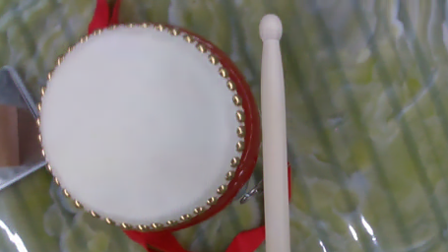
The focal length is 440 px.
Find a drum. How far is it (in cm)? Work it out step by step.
Position in the image: (150, 123)
Opposite edges: (149, 24), (149, 230)
Size in the image = 230 - 24 = 206 px
Actual size ≈ 16.3 cm
Distance from the camera = focal length * actual size / size in the image = 440 * 16.3 / 206 = 34.8 cm
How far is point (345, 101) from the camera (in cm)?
45.7
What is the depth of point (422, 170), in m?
0.463
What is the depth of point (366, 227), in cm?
46.9
